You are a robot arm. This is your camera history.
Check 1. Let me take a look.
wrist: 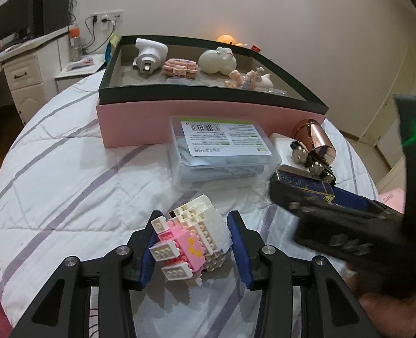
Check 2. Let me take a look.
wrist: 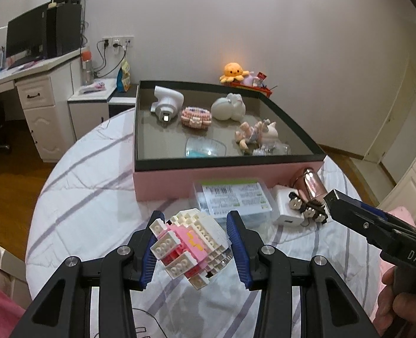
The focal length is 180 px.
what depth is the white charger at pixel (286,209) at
Roughly 20.5 cm from the viewpoint.
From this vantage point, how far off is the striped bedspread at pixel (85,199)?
Maybe 16.9 cm.
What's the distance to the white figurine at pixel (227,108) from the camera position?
It's roughly 33.0 cm from the lens.
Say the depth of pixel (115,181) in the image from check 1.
Roughly 12.7 cm.
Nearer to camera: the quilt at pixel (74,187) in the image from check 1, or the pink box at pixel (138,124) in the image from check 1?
The quilt.
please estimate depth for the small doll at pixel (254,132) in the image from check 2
Somewhere near 29.0 cm.
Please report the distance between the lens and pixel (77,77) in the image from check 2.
Maybe 90.5 cm.
